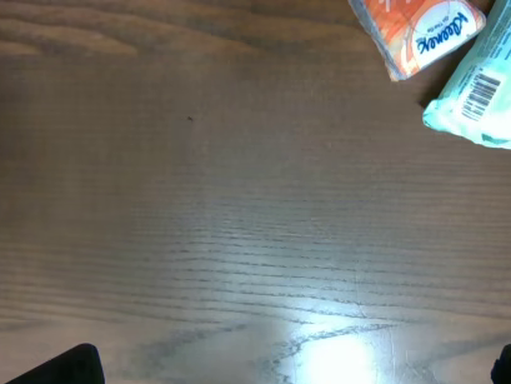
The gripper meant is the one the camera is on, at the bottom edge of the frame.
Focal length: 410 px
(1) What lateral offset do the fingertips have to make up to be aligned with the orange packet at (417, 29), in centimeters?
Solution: 6.4 right
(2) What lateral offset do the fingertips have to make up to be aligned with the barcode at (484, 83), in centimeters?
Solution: 10.2 right
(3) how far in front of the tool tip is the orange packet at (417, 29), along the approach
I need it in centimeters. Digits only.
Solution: 16.1
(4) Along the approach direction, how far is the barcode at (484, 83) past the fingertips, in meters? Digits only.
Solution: 0.157
